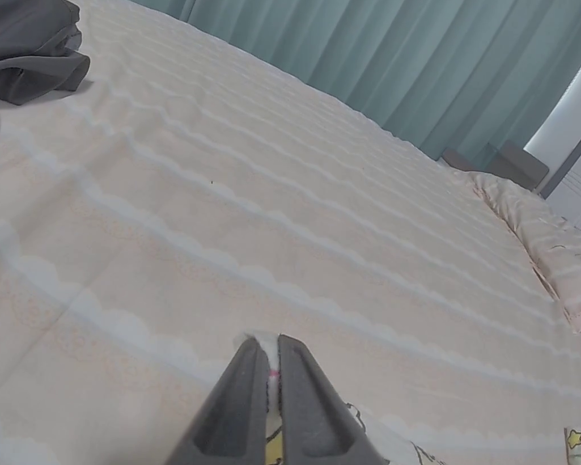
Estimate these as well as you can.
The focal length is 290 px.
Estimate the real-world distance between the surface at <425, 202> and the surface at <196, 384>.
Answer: 529 mm
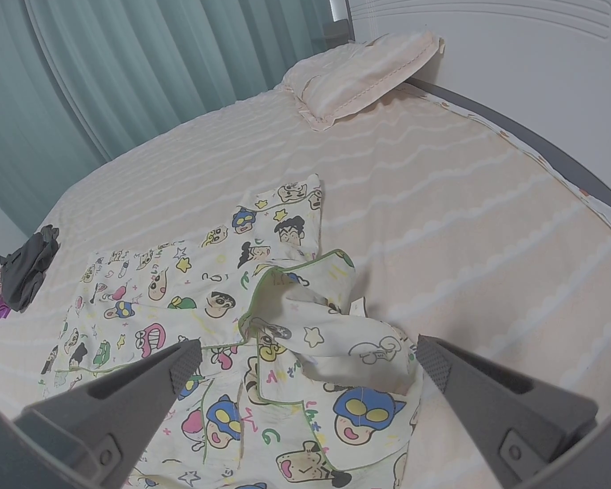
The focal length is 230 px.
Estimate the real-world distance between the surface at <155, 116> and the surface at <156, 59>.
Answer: 359 mm
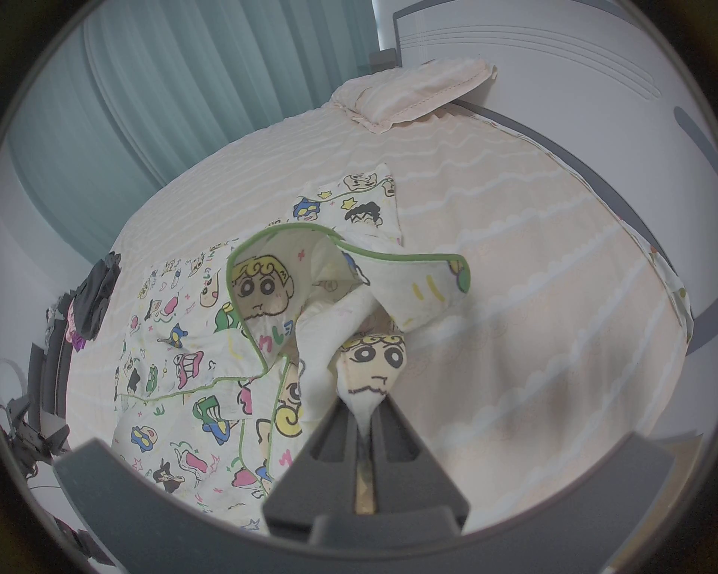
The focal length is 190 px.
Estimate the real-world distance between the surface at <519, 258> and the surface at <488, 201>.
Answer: 95 mm
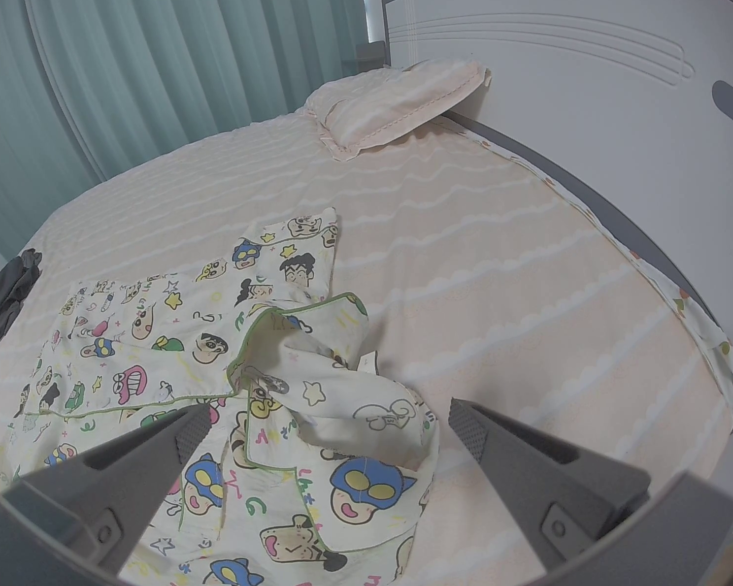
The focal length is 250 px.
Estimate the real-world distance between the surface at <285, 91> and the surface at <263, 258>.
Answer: 1350 mm
